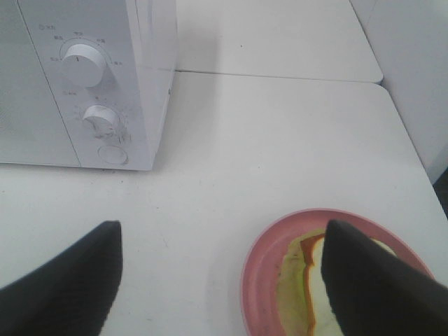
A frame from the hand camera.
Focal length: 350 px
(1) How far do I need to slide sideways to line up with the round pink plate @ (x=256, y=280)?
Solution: right: 3.9 cm
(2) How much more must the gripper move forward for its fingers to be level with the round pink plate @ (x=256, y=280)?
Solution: 20.7 cm
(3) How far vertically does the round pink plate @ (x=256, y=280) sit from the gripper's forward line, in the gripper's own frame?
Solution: down: 19.4 cm
